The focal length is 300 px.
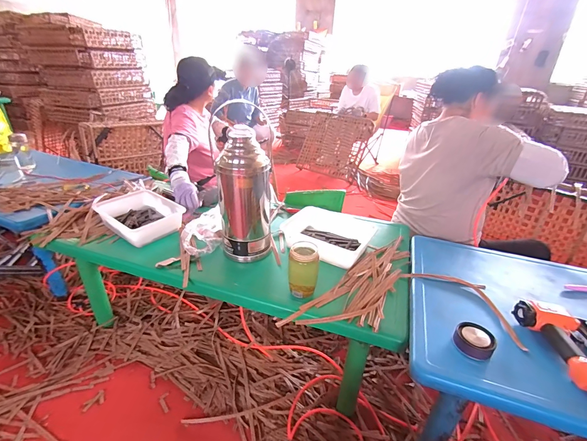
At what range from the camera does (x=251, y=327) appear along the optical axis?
1270mm

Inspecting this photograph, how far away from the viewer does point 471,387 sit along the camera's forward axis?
57.5cm

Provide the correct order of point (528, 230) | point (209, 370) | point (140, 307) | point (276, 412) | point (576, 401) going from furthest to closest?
point (528, 230)
point (140, 307)
point (209, 370)
point (276, 412)
point (576, 401)

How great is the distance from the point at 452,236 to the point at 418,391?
594 millimetres

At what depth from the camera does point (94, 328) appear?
46.22 inches

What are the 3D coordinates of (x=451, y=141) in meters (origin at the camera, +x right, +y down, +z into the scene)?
(0.565, -0.283, 1.082)

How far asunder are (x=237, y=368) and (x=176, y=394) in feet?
0.681

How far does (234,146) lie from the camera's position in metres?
0.804

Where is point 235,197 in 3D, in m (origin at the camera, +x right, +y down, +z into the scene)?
(-0.164, -0.064, 0.852)

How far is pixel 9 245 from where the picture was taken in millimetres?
1522

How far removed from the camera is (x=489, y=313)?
743 mm

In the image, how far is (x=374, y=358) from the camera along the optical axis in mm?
1196

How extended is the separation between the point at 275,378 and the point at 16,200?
113.0cm

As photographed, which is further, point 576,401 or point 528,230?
point 528,230

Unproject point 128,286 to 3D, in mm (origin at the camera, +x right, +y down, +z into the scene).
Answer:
(-774, 309, 1422)

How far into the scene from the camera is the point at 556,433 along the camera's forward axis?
102.8cm

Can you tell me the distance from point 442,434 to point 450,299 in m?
0.314

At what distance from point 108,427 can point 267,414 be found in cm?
47.5

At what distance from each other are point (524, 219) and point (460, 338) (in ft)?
3.799

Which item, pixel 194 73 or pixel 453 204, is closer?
pixel 453 204

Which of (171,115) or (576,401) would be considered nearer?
(576,401)

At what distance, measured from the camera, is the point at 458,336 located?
2.131 feet

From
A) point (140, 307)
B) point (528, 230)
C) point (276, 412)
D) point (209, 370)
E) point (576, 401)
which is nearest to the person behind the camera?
point (576, 401)
